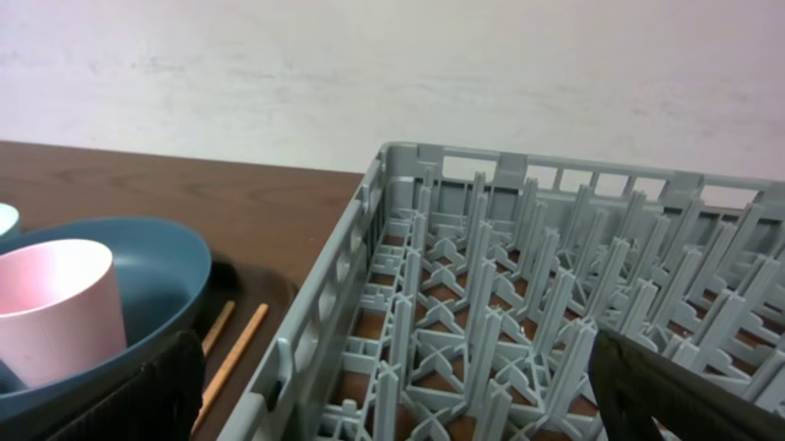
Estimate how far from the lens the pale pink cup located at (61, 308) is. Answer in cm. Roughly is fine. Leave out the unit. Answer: 22
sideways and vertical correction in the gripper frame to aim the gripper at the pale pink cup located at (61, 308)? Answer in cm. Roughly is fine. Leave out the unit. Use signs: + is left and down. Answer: 19, 7
